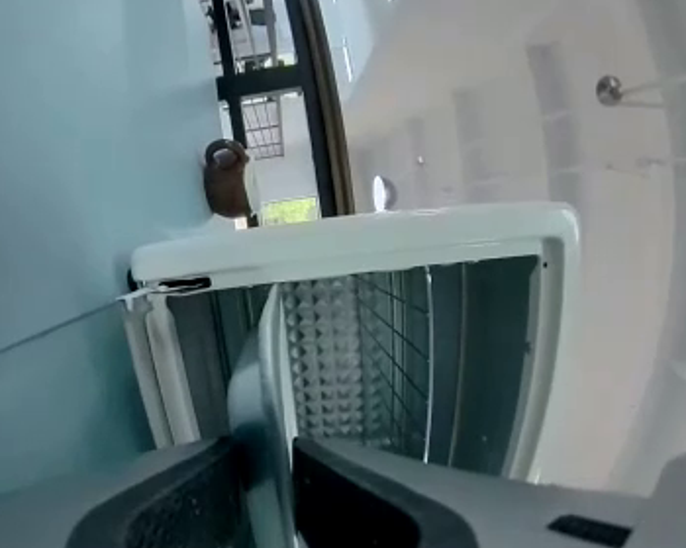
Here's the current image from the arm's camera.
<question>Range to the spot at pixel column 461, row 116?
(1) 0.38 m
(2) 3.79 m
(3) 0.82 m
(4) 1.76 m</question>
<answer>2</answer>
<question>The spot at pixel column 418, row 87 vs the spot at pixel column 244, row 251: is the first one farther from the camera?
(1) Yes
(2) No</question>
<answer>1</answer>
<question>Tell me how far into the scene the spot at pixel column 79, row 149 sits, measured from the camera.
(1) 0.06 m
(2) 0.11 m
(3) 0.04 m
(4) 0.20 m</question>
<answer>2</answer>
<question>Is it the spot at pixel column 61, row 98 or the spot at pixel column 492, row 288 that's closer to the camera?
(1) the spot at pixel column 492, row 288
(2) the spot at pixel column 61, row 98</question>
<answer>2</answer>
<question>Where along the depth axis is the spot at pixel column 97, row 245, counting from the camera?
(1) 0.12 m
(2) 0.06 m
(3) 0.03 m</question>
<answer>1</answer>
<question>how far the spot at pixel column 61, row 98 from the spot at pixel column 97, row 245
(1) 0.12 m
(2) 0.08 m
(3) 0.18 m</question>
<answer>2</answer>
